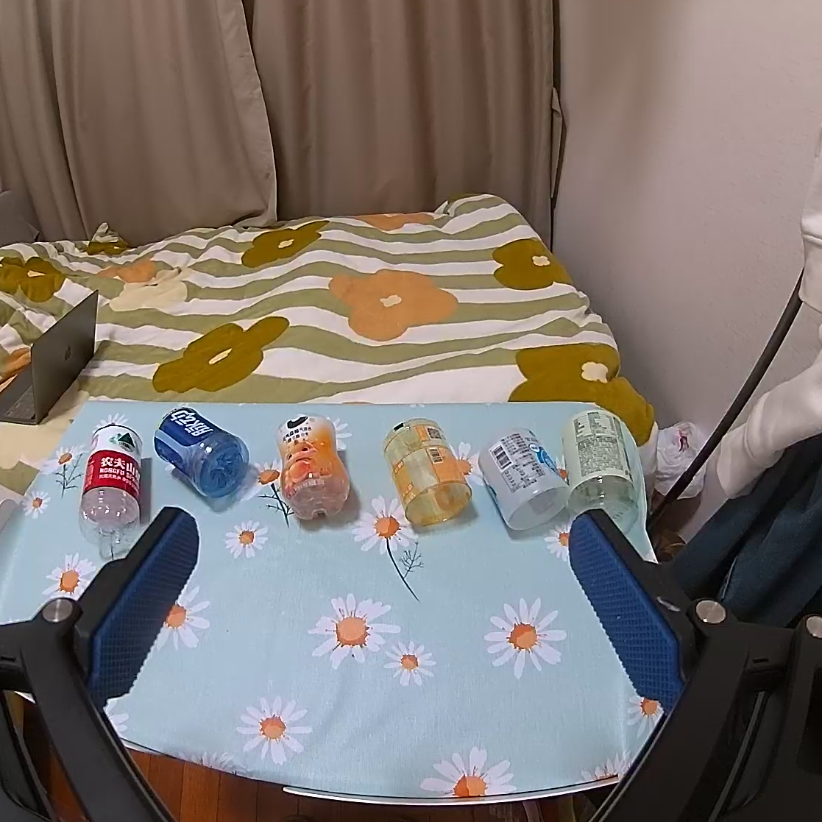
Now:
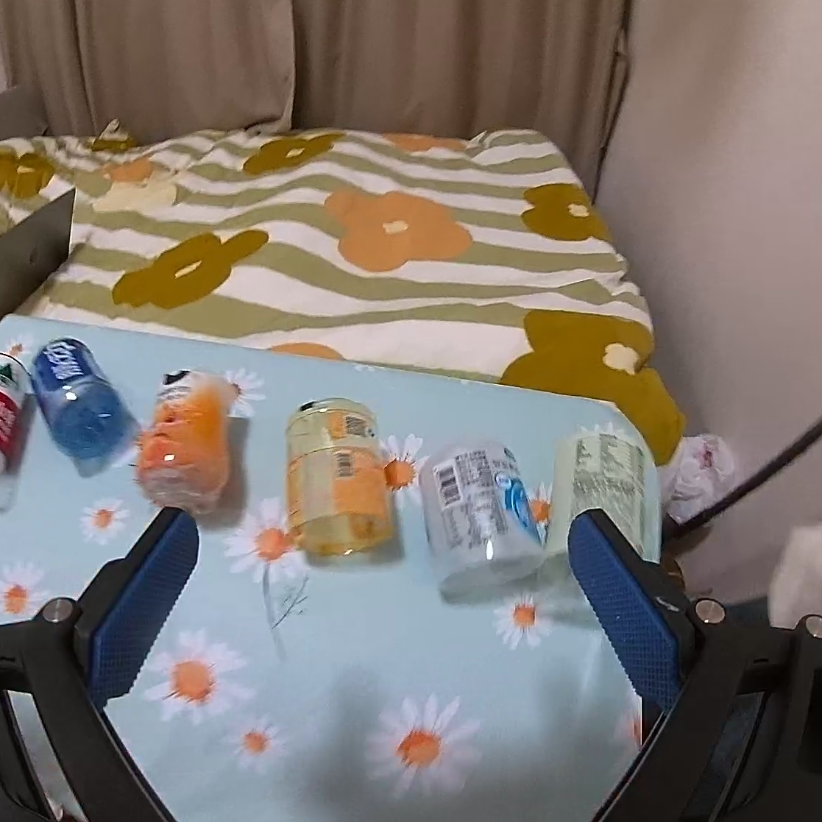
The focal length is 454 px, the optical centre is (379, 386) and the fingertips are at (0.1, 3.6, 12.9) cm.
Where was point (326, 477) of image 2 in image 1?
[426, 465]
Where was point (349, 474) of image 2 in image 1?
[440, 460]
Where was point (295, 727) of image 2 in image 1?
[435, 643]
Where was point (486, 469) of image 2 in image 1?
[522, 442]
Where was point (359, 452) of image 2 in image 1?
[442, 448]
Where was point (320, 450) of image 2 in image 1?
[417, 449]
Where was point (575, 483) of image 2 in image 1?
[578, 444]
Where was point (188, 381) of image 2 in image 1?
[307, 423]
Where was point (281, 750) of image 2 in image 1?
[429, 662]
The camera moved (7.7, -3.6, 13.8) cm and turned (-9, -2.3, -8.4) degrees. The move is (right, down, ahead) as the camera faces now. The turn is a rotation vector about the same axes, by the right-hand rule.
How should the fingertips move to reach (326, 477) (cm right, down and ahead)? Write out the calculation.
Same point in image 1: (426, 465)
Lens distortion: small
Without the rotation = (426, 465) rotated by (9, 2.3, 8.4) degrees = (437, 401)
Disparity in x = 437 − 326 = 111 px
Pixels from centre = 437 − 379 = 58 px
Depth = (focal length × move right − pixels from centre × move ahead) ÷ disparity = (454 × 7.7 − 58 × 13.8) ÷ 111 = (3495.8 − 800.4) ÷ 111 = 2695.4 ÷ 111 = 24.3 cm
Right of the camera = (x − centre x) × depth ÷ focal length = (326 − 379) × 24.3 ÷ 454 = -2.8 cm
Down from the camera = (y − centre y) × depth ÷ focal length = (477 − 386) × 24.3 ÷ 454 = 4.9 cm
From the fingertips = (right, down, depth) − fingertips = (-2.8, 4.9, 24.3) − (0.1, 3.6, 12.9) = (-2.9, 1.3, 11.4) cm
Between the fingers? no
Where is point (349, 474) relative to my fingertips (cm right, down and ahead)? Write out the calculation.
Same point in image 1: (440, 460)
Lens distortion: small
Without the rotation = (440, 460) rotated by (9, 2.3, 8.4) degrees = (451, 398)
Disparity in x = 451 − 349 = 102 px
Pixels from centre = 451 − 379 = 72 px
Depth = (focal length × move right − pixels from centre × move ahead) ÷ disparity = (454 × 7.7 − 72 × 13.8) ÷ 102 = (3495.8 − 993.6) ÷ 102 = 2502.2 ÷ 102 = 24.5 cm
Right of the camera = (x − centre x) × depth ÷ focal length = (349 − 379) × 24.5 ÷ 454 = -1.6 cm
Down from the camera = (y − centre y) × depth ÷ focal length = (474 − 386) × 24.5 ÷ 454 = 4.7 cm
From the fingertips = (right, down, depth) − fingertips = (-1.6, 4.7, 24.5) − (0.1, 3.6, 12.9) = (-1.7, 1.1, 11.6) cm
Between the fingers? no
